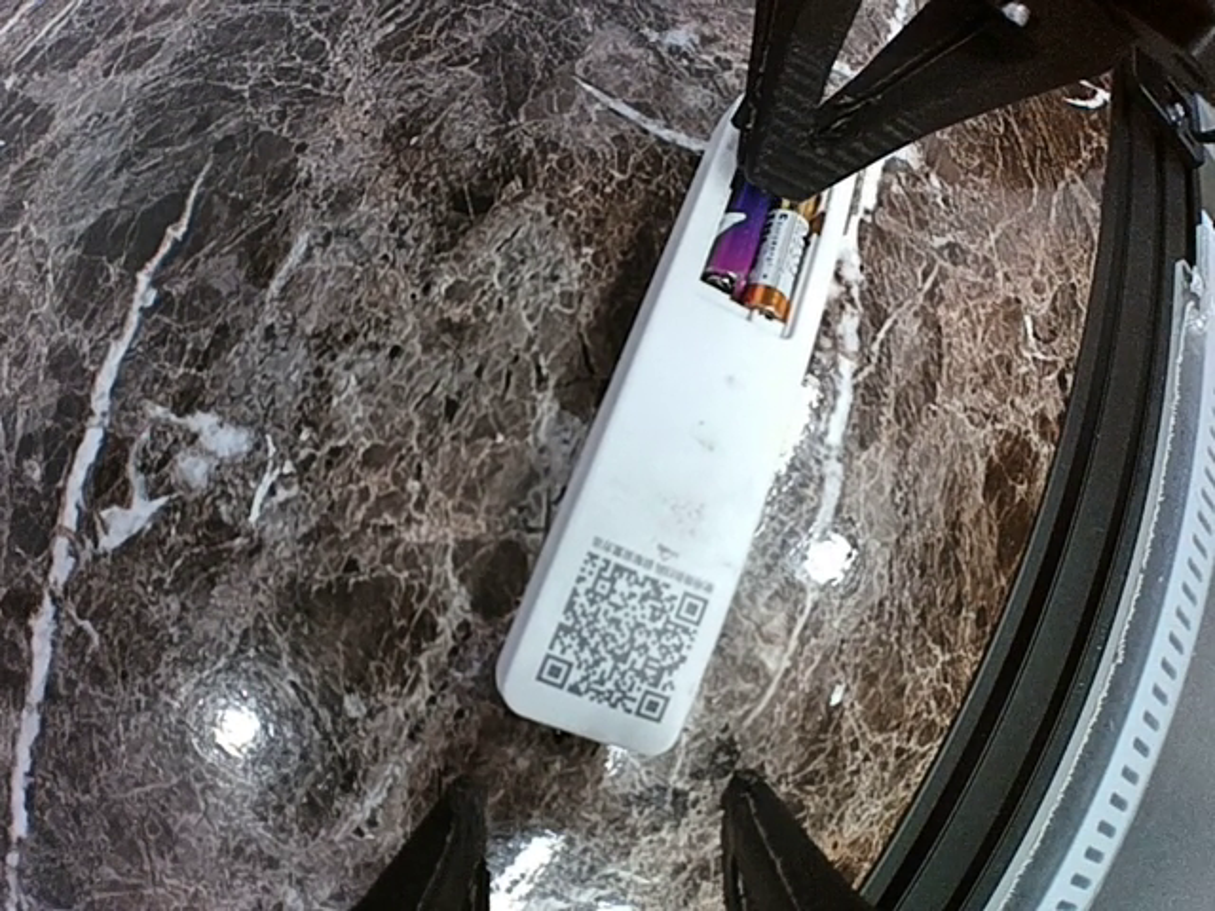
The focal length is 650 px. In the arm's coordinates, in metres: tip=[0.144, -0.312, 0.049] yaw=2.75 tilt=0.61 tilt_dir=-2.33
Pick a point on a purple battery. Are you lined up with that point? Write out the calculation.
Purple battery: pixel (741, 232)
Where the gripper would land, going straight down: (561, 739)
Gap right in the picture ≈ 0.037 m
Gap up in the picture ≈ 0.107 m
Picture right, in the arm's axes = (cos(yaw), sin(yaw)) = (cos(2.75), sin(2.75)) = (-0.924, 0.382)
Picture up, in the arm's axes = (-sin(yaw), cos(yaw)) = (-0.382, -0.924)
Move = gap right · picture right + gap up · picture up = 0.037 · (-0.924, 0.382) + 0.107 · (-0.382, -0.924) = (-0.075, -0.085) m
Goal = tip + move = (0.144, -0.312) + (-0.075, -0.085) = (0.069, -0.397) m
Distance to move = √((-0.075)² + (-0.085)²) = 0.113 m
Lined up (within 0.02 m)? 0.113 ≥ 0.02, so no
